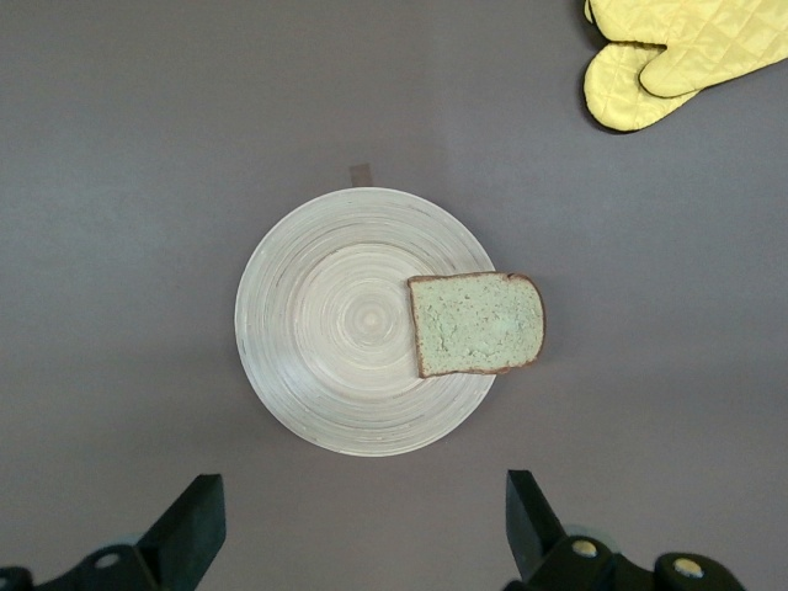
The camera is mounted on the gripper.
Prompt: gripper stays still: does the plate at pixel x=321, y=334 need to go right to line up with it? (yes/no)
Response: Yes

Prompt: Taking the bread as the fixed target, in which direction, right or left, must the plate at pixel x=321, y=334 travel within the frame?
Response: right

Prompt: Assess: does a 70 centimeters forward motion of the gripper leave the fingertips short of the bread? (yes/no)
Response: No

